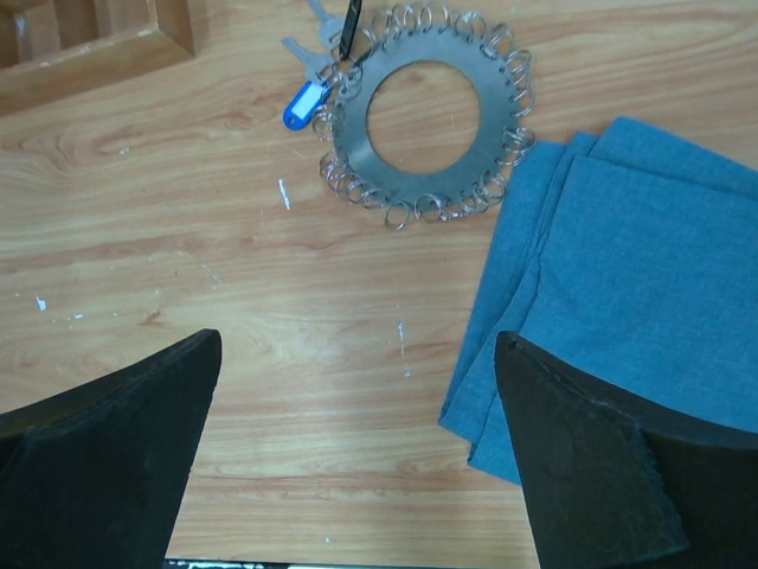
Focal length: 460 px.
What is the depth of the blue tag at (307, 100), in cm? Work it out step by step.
Physical size ≈ 4.2 cm
Edges: (287, 127), (320, 85)
Size in pixels = √((320 - 287)² + (127 - 85)²) = 53 px
Distance from the camera = focal length · physical size / size in pixels = 460 · 4.2 / 53 = 36.5 cm
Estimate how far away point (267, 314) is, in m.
0.372
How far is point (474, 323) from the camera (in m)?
0.336
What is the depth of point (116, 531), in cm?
9.1
